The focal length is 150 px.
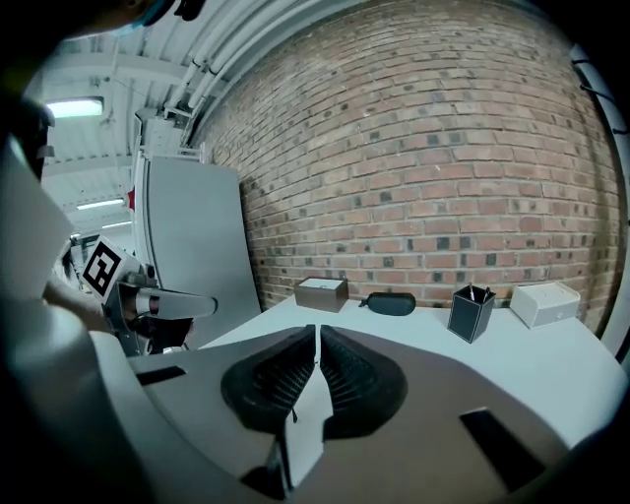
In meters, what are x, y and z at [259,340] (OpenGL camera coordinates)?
(-0.037, -0.055, -0.081)

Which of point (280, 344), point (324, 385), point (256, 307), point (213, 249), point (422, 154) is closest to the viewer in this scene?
point (280, 344)

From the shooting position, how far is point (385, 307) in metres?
0.457

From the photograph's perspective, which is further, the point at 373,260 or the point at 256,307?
the point at 256,307

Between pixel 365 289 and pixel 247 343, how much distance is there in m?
0.574

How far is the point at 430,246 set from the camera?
0.434 m

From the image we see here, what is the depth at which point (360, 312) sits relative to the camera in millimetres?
514

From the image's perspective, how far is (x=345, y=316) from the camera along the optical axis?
50.6cm

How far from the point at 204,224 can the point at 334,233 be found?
24.73 inches

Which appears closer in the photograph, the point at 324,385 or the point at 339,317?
the point at 324,385

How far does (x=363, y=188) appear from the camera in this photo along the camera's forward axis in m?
0.513

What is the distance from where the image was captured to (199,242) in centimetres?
59.9

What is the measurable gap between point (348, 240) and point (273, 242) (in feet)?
1.448

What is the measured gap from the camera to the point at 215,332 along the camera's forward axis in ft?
2.044

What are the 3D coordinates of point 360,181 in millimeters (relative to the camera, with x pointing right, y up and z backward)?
(158, 264, -513)

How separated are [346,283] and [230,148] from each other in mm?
1238

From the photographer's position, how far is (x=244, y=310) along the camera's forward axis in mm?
794

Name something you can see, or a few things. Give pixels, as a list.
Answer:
- white table (562, 369)
